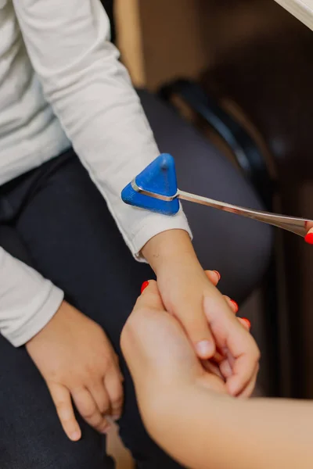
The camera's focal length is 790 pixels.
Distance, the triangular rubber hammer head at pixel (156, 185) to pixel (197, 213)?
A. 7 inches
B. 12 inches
A.
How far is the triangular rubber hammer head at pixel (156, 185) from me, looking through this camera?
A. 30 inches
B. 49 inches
A.
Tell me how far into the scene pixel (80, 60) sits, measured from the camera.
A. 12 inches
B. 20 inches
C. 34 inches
C.
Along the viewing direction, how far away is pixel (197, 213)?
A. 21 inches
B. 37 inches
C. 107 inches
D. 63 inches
B.
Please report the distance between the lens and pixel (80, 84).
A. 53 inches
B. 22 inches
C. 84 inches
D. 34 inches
D.
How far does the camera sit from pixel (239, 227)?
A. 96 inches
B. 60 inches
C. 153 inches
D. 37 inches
D.
